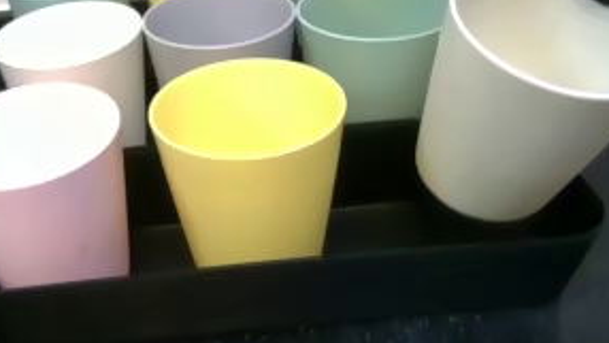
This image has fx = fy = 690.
Work out how far the white cup located at column 533, row 92 is from the camera's viewpoint.
A: 23cm B: 85cm C: 12cm D: 44cm
A

What's the 3D distance the tray located at column 252, row 290 to point column 173, row 156?
A: 3cm B: 11cm C: 6cm
C

What's nearer the camera in this picture, the tray located at column 252, row 290 or point column 429, row 214?
A: the tray located at column 252, row 290 B: point column 429, row 214
A

Kindly provide the distance between point column 456, row 64 and point column 177, row 39.
A: 18cm B: 25cm C: 35cm D: 50cm
A

